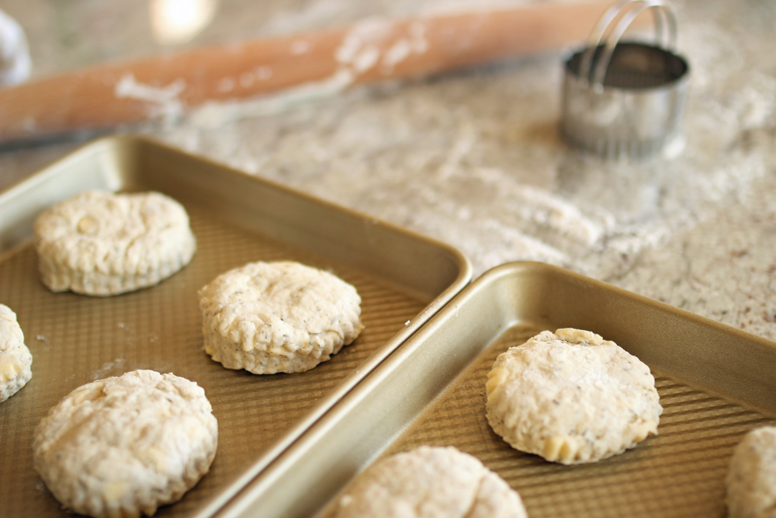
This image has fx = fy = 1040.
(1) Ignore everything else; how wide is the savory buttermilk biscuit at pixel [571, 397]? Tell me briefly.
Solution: The savory buttermilk biscuit at pixel [571, 397]: about 68 millimeters.
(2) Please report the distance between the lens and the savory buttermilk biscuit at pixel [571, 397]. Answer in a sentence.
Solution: It's roughly 400 millimeters from the lens.
